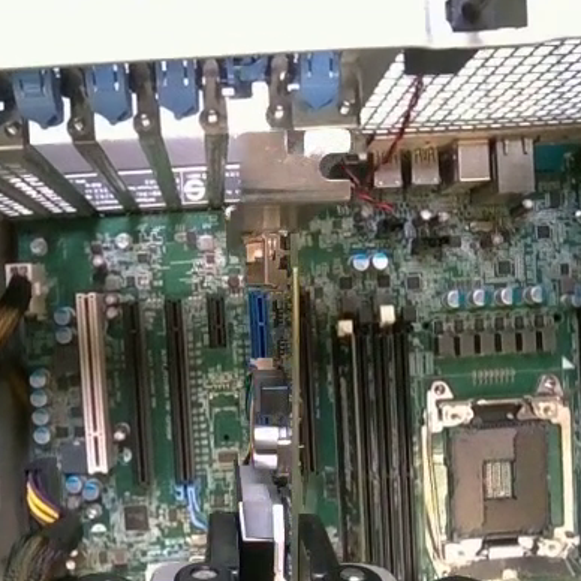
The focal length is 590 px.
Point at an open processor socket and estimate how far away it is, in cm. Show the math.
Position in the image: (499, 481)
Edge pixels: (493, 398), (503, 558)
Size in pixels = √((503 − 493)² + (558 − 398)²) = 160 px
Real size ≈ 8.0 cm
Distance = focal length × real size ÷ size in pixels = 590 × 8.0 ÷ 160 = 29.5 cm
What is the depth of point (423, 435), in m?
0.29
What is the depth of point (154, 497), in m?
0.29
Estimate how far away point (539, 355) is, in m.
0.29
